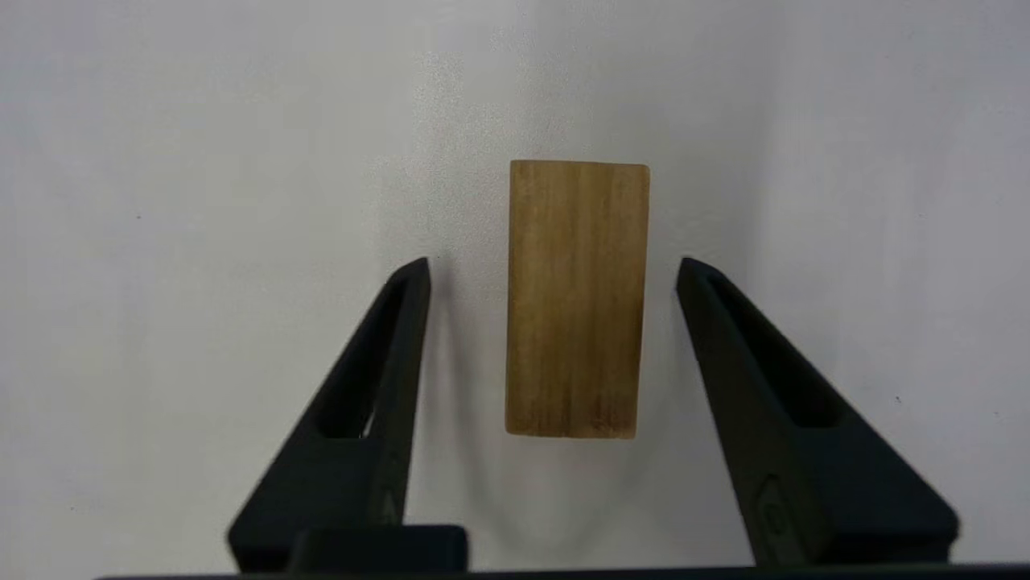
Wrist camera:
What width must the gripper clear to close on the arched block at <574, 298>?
I'd put it at 3 cm.
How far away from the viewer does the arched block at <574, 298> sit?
11 cm or so.
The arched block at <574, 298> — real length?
Roughly 6 cm.
